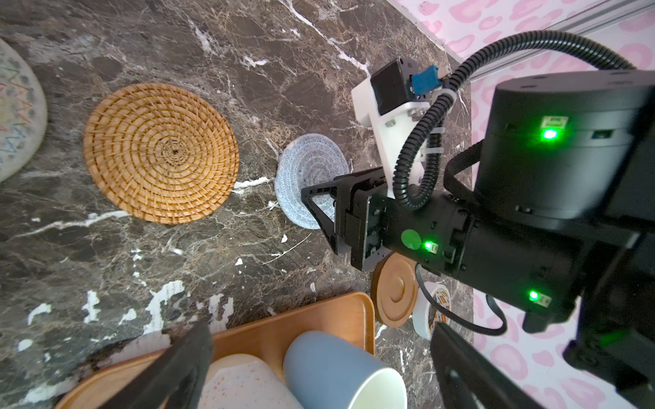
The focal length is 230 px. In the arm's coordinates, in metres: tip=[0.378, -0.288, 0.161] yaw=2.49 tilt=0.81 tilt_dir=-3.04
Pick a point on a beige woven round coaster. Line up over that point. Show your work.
Beige woven round coaster: at (160, 142)
Where the gripper would land: (217, 270)
Gap right in the image ≈ -0.047 m
Gap up in the image ≈ 0.103 m
Image right, in the arm's axes = (cos(yaw), sin(yaw)) = (cos(2.49), sin(2.49)) = (-0.795, 0.606)
Image up, in the arm's axes = (-sin(yaw), cos(yaw)) = (-0.606, -0.795)
Move = gap right · image right + gap up · image up = -0.047 · (-0.795, 0.606) + 0.103 · (-0.606, -0.795) = (-0.025, -0.110) m
Target = tip + move = (0.378, -0.288) + (-0.025, -0.110) = (0.353, -0.398) m
Distance to move = √((-0.025)² + (-0.110)²) = 0.113 m
Lined up to begin with (within 0.02 m)? 0.113 ≥ 0.02, so no
